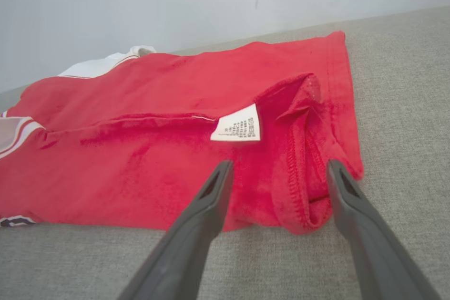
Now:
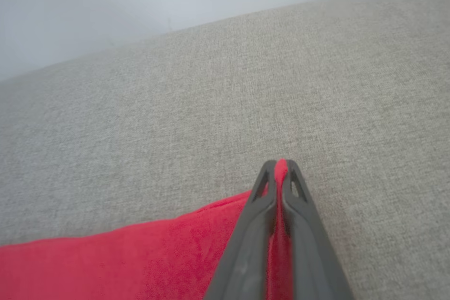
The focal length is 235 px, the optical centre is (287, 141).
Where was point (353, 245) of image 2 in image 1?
[405, 122]
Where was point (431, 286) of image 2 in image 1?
out of view
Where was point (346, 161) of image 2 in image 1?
[401, 89]
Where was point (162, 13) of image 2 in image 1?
[256, 24]
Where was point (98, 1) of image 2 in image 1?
[215, 12]
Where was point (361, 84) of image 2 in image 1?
[413, 55]
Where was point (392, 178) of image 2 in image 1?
[430, 97]
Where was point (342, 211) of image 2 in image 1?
[398, 109]
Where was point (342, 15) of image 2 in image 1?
[400, 21]
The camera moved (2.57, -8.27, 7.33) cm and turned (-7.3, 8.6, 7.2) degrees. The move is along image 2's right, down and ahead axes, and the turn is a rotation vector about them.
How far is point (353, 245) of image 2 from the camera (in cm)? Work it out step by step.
In image 1: (405, 122)
Lens distortion: small
With the camera's turn undone = (405, 122) rotated by (7.3, -8.6, -7.2) degrees = (361, 81)
Disparity in y = 81 − 245 = -164 px
Pixels from centre = 81 − 141 = -60 px
Depth = (focal length × move down − pixels from centre × move ahead) / disparity = (235 × (-8.27) − (-60) × 7.33) / (-164) = (-1943.45 − (-439.8)) / (-164) = -1503.65 / (-164) = 9.2 cm
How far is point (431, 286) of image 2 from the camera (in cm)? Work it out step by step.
In image 1: out of view, so can't triangulate
Depth ≈ 8.3 cm
